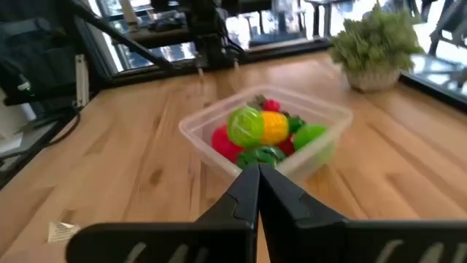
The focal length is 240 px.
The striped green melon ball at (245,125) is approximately 4.4 cm in width.
